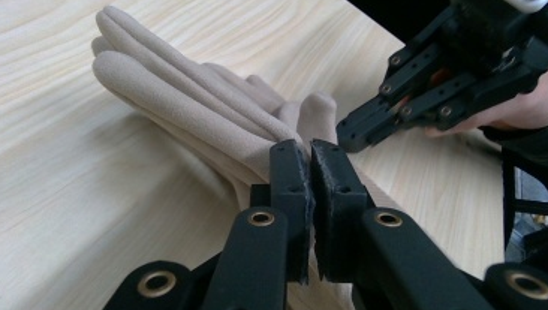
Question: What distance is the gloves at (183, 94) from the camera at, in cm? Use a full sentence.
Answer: In this image, the depth of the gloves at (183, 94) is roughly 12.6 centimetres.

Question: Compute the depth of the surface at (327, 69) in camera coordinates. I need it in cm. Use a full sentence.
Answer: The z-distance from the camera to the surface at (327, 69) is 29.2 centimetres.

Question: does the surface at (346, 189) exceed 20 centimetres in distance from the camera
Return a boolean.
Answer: False

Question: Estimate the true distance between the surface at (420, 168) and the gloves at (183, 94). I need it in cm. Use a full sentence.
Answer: The surface at (420, 168) and the gloves at (183, 94) sit about 21.6 centimetres from each other.

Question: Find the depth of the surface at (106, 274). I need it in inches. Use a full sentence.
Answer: The surface at (106, 274) sits 5.6 inches from the camera.

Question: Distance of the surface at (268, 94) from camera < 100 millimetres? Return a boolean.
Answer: False

